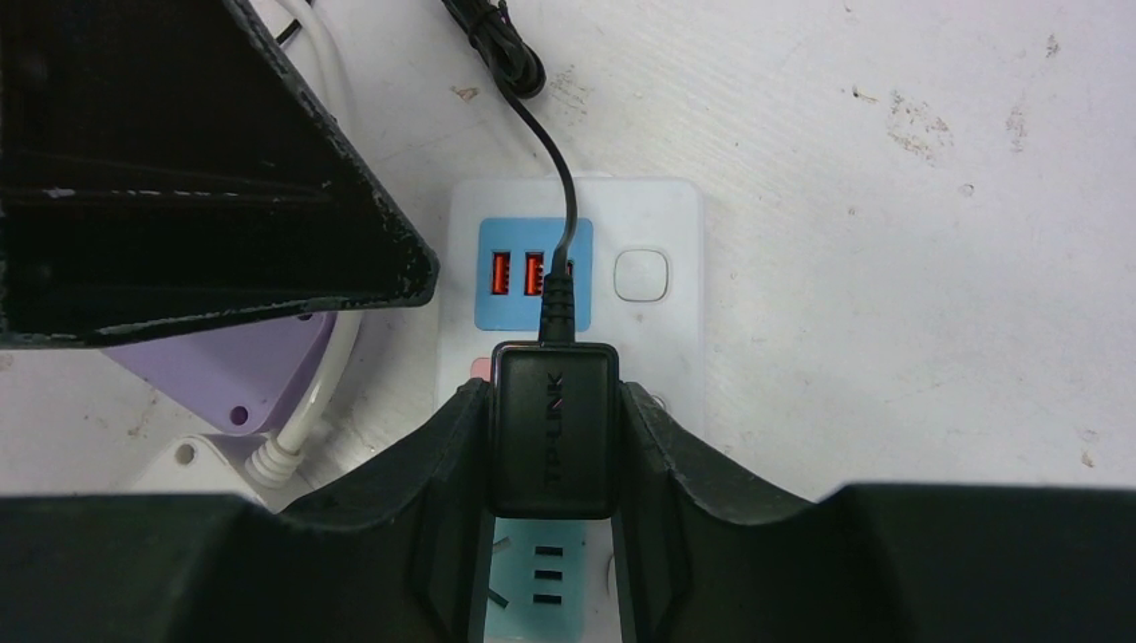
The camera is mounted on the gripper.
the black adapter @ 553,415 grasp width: 2.6cm.
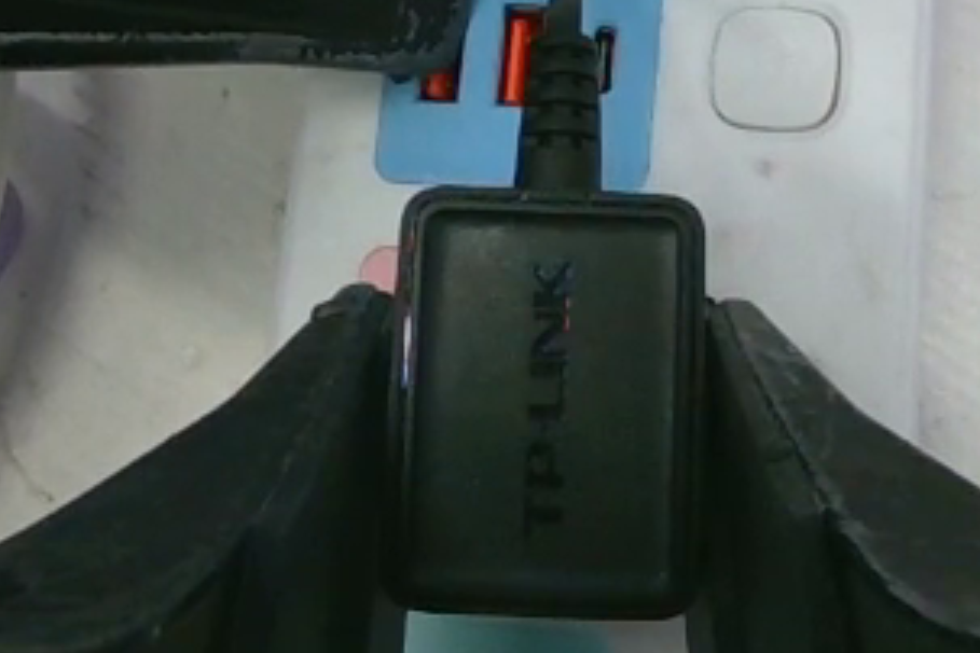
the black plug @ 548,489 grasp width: 2.6cm.
